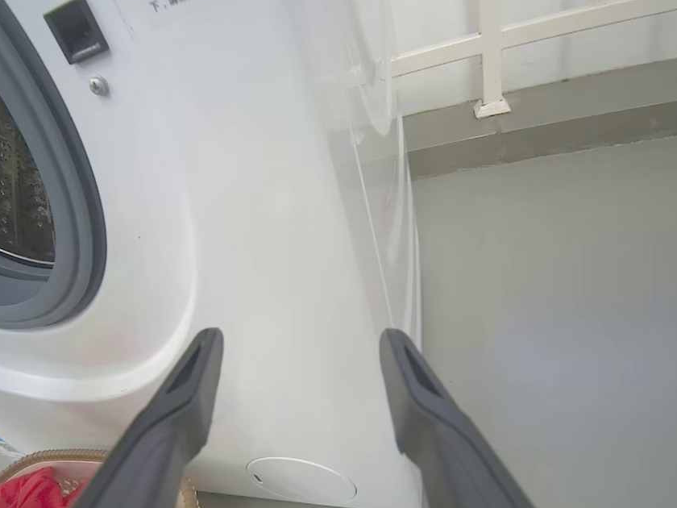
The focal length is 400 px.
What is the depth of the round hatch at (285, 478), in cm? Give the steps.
Physical span ≈ 9.9 cm
Endpoints: (247, 474), (356, 487)
Span in the image = √((356 - 247)² + (487 - 474)²) = 110 px
Depth = focal length × physical span / span in the image = 400 × 9.9 / 110 = 36.0 cm
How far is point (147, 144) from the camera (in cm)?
17.6
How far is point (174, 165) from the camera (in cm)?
16.8
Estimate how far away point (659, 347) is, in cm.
40.0
